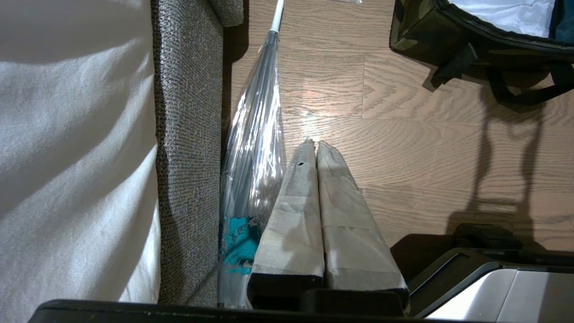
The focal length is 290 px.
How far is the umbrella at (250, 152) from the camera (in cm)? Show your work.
Actual span ≈ 11.0 cm
Endpoints: (226, 149), (284, 158)
Span in pixels = √((284 - 226)² + (158 - 149)²) = 59 px
Depth = focal length × actual span / span in pixels = 290 × 11.0 / 59 = 54.1 cm
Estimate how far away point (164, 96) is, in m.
0.275
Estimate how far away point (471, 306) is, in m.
0.335
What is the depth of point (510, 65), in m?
0.488
